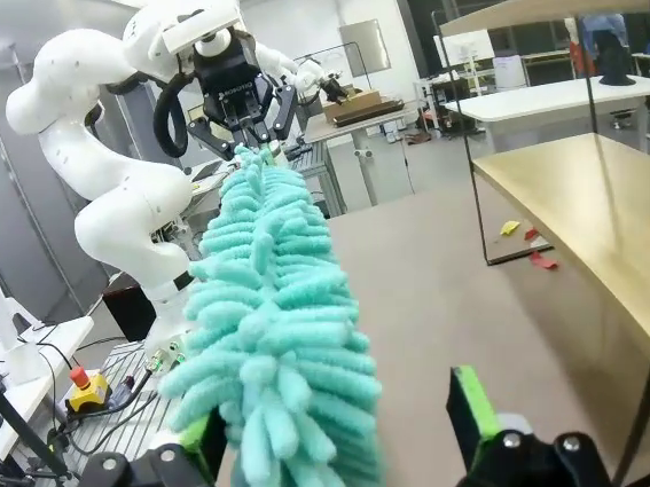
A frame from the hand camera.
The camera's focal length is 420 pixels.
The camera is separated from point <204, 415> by 0.123 m.
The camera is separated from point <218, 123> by 0.444 m.
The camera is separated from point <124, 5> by 3.233 m.
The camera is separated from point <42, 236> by 3.265 m.
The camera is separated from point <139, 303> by 2.259 m.
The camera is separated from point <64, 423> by 0.730 m.
